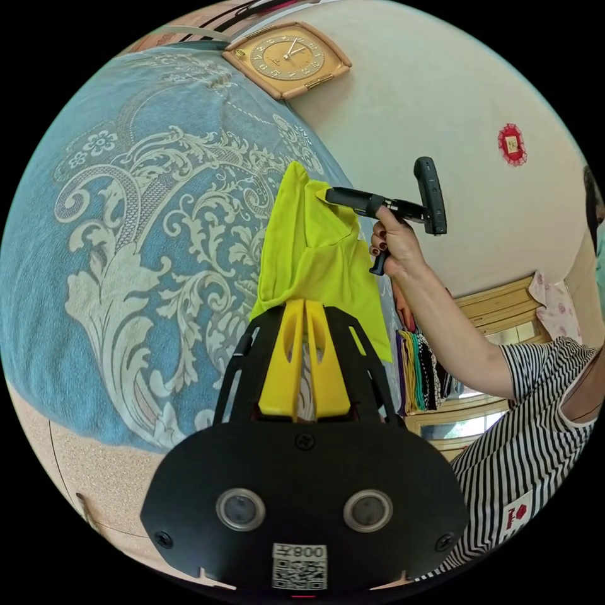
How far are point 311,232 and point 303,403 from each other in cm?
25.5

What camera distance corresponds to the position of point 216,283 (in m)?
0.152

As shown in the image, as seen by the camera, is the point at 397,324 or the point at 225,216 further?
the point at 397,324

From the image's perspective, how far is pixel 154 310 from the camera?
0.335 feet

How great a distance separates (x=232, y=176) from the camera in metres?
0.191

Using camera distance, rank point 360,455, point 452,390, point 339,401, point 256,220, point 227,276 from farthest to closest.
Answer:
1. point 452,390
2. point 256,220
3. point 227,276
4. point 339,401
5. point 360,455

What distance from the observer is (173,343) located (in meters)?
0.108

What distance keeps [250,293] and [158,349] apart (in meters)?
0.107

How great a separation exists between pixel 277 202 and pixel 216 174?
108 millimetres

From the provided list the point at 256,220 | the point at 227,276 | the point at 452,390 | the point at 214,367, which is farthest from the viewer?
the point at 452,390

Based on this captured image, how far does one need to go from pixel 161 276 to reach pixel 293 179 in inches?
11.99

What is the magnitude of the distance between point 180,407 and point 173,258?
0.381 feet

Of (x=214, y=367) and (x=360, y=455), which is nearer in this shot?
(x=360, y=455)

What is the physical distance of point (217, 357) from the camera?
5.32 inches

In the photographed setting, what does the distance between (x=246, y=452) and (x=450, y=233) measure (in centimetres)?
161.5

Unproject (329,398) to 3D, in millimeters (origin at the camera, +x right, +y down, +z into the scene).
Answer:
(11, 37, 66)

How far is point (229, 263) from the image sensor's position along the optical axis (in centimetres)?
16.9

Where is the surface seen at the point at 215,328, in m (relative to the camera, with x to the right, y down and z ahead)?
(-0.075, 0.018, 0.142)

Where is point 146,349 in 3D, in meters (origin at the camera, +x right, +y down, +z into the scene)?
(-0.107, 0.028, 0.091)

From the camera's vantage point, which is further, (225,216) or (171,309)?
(225,216)

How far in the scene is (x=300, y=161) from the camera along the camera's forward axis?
40.4 centimetres

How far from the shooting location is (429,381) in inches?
27.37

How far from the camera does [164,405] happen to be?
0.089 m
